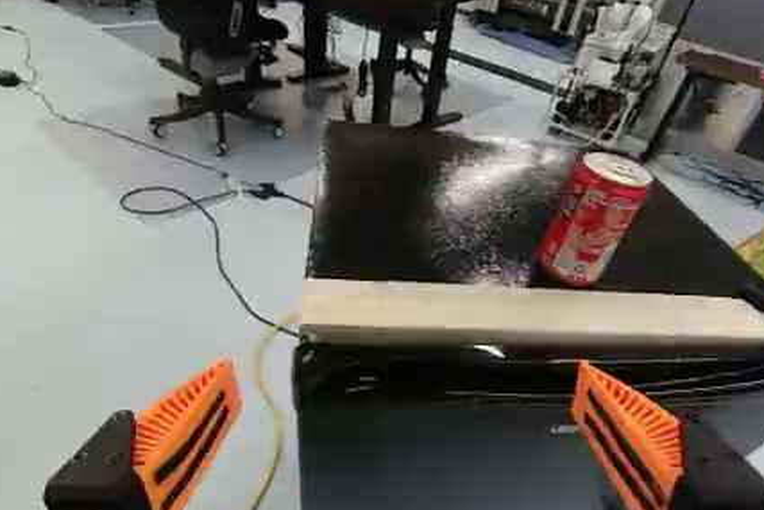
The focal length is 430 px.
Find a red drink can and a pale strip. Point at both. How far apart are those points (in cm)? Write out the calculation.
Red drink can: pixel (594, 219), depth ~ 34.1 cm
Pale strip: pixel (532, 314), depth ~ 35.3 cm
Difference in the image plane ~ 8.9 cm
Depth difference = 35.3 - 34.1 = 1.2 cm
Straight-line distance = sqrt(difference in the image plane**2 + depth difference**2) = sqrt(8.9**2 + 1.2**2) = 9.0 cm
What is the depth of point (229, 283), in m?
1.42
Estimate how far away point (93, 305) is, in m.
1.26
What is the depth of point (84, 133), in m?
2.01
